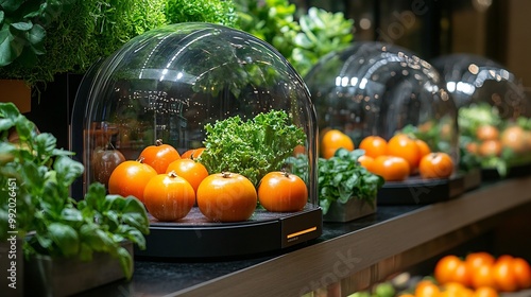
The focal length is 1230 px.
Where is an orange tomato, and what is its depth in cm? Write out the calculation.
Pixel: (226, 197)
Opposite edges: (197, 194), (257, 199)
Size in pixels = √((257 - 197)² + (199 - 194)²) = 60 px
Actual size ≈ 7.3 cm
Distance = focal length × actual size / size in pixels = 1230 × 7.3 / 60 = 149.7 cm
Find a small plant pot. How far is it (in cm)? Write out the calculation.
Pixel: (349, 210)
Opposite edges: (323, 216), (375, 205)
Size in pixels = √((375 - 323)² + (216 - 205)²) = 53 px
Actual size ≈ 7.9 cm
Distance = focal length × actual size / size in pixels = 1230 × 7.9 / 53 = 183.3 cm
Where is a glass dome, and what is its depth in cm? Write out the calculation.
Pixel: (199, 104)
Opposite edges: (80, 89), (315, 119)
Size in pixels = √((315 - 80)² + (119 - 89)²) = 237 px
Actual size ≈ 30.1 cm
Distance = focal length × actual size / size in pixels = 1230 × 30.1 / 237 = 156.2 cm
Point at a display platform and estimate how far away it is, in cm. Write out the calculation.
Pixel: (230, 233)
Opposite edges: (135, 250), (322, 225)
Size in pixels = √((322 - 135)² + (250 - 225)²) = 189 px
Actual size ≈ 22.6 cm
Distance = focal length × actual size / size in pixels = 1230 × 22.6 / 189 = 147.1 cm
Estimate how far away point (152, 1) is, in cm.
169.7
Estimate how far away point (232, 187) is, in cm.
146.8
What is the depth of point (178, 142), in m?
1.541
